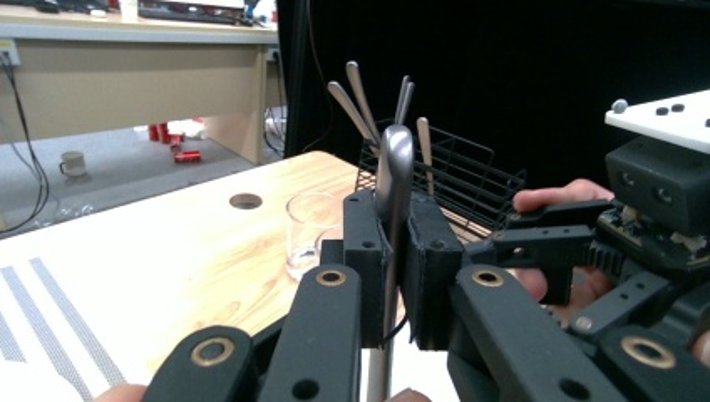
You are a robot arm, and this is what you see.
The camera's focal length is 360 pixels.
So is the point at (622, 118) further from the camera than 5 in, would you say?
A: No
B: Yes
B
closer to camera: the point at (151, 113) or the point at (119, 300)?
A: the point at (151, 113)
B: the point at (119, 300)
B
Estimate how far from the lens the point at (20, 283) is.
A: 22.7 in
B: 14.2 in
B
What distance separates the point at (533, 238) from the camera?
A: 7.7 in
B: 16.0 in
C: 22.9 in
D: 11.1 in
A
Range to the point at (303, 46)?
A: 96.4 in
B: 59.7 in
B
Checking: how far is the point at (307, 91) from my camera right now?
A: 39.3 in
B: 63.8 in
B
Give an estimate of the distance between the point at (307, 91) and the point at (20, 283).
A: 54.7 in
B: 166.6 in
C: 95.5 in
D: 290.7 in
A
